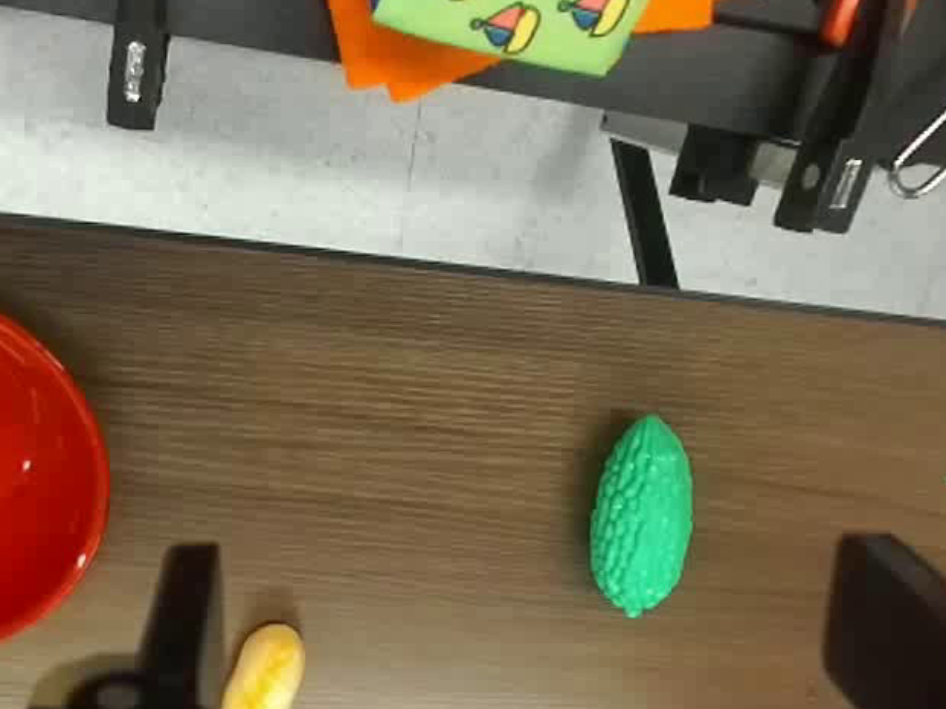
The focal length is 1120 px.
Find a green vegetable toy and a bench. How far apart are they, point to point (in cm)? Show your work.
Green vegetable toy: at (643, 517), depth ≈ 50.3 cm
Bench: at (392, 386), depth ≈ 49.5 cm
Difference across the image ≈ 12.7 cm
Depth difference = 50.3 - 49.5 = 0.8 cm
Straight-line distance = √(difference across the image² + depth difference²) = √(12.7² + 0.8²) = 12.7 cm
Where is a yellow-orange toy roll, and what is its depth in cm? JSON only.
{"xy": [263, 674], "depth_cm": 52.2}
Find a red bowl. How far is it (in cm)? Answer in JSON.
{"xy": [3, 537], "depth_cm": 49.4}
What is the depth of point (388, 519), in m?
0.522
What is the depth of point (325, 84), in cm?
112.9
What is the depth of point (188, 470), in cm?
50.1
